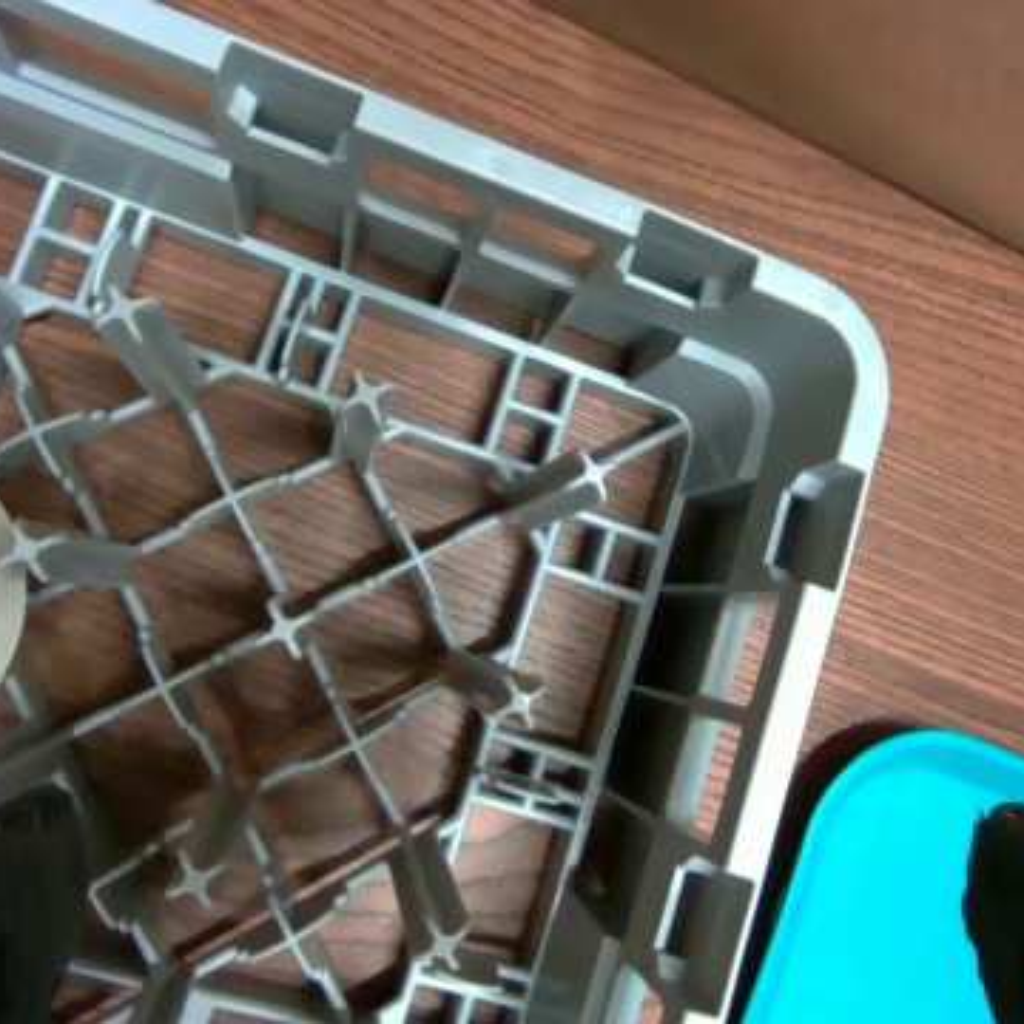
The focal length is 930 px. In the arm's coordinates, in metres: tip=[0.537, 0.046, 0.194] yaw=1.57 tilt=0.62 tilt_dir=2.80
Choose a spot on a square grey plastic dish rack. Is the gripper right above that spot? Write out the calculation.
Square grey plastic dish rack: pixel (746, 374)
Spot straight below the gripper: (381, 698)
Error right in the picture ~ 0.093 m
Error up in the picture ~ 0.091 m
Picture right, in the arm's axes = (cos(yaw), sin(yaw)) = (cos(1.57), sin(1.57)) = (0.001, 1.000)
Picture up, in the arm's axes = (-sin(yaw), cos(yaw)) = (-1.000, 0.001)
Move = error right * picture right + error up * picture up = 0.093 * (0.001, 1.000) + 0.091 * (-1.000, 0.001) = (-0.091, 0.093) m
Goal = tip + move = (0.537, 0.046) + (-0.091, 0.093) = (0.446, 0.139) m
Length of the move = sqrt((-0.091)**2 + 0.093**2) = 0.130 m
Lined up (within 0.02 m)? 0.130 >= 0.02, so no
